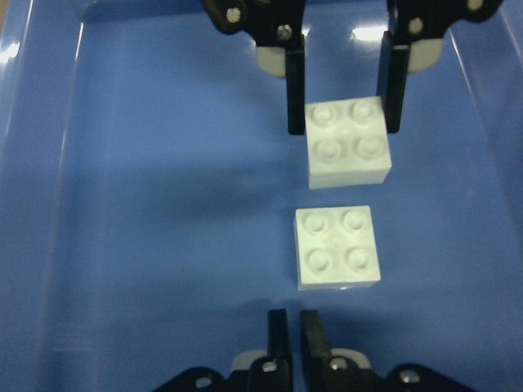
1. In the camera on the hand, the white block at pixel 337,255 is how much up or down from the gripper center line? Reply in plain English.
Around 35 millimeters up, I think.
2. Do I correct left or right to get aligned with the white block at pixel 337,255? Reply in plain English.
Looks like right.
